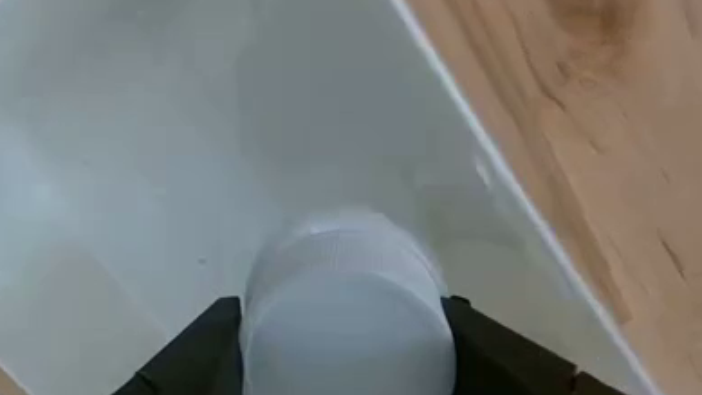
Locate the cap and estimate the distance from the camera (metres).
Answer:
(424, 347), 0.090 metres

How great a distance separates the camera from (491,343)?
0.09 m

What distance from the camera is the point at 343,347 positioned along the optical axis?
0.297 ft

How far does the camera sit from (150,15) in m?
0.16

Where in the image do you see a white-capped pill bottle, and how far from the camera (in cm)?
[343, 345], 9.0 cm

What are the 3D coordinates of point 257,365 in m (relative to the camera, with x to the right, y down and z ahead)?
(-0.015, 0.027, 0.091)

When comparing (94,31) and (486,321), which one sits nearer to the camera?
(486,321)

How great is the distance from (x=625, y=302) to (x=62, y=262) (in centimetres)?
18.2

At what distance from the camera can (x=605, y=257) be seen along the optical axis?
0.18 m

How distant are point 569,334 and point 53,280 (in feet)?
0.56

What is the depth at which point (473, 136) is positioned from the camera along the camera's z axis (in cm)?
17.0

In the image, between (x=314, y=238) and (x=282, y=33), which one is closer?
(x=314, y=238)

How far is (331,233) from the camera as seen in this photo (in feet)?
0.32

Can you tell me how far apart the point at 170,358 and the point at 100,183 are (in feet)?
0.40

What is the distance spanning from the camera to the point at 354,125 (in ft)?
0.56

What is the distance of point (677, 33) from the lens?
159 millimetres

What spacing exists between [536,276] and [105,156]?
5.45 inches

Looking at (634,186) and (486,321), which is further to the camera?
(634,186)

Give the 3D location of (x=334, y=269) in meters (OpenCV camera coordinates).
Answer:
(-0.003, 0.011, 0.088)
